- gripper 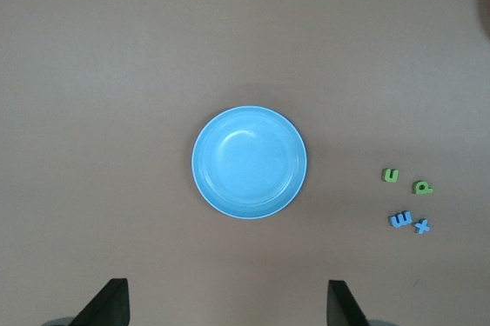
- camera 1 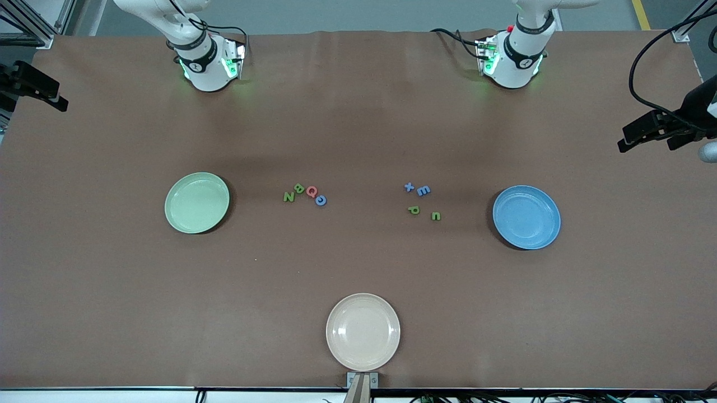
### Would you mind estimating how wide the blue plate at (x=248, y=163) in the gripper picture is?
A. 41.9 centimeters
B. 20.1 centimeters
B

